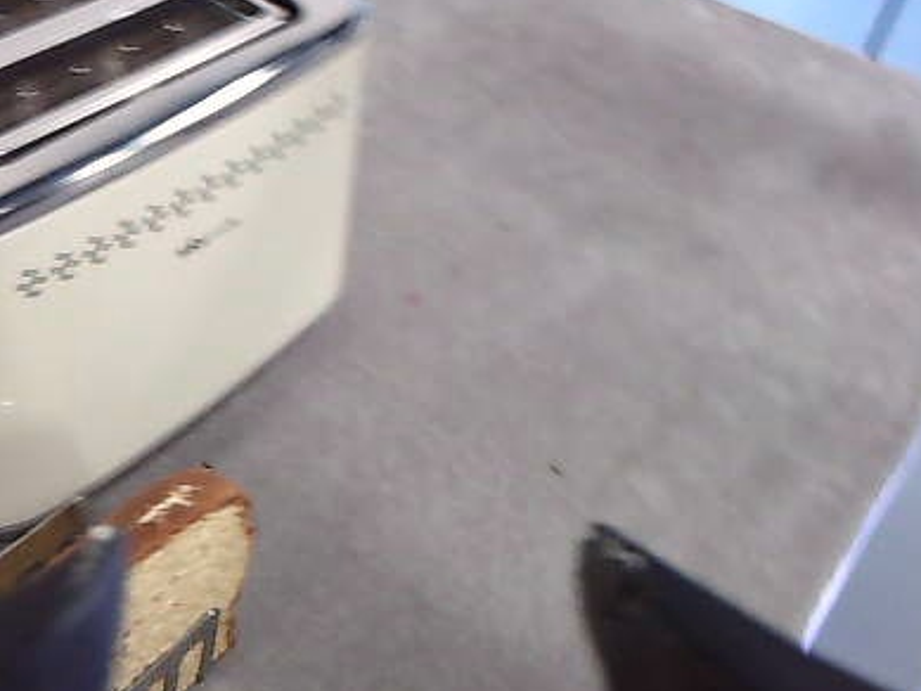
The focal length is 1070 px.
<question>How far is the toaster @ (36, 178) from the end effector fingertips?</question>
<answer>25.5 cm</answer>
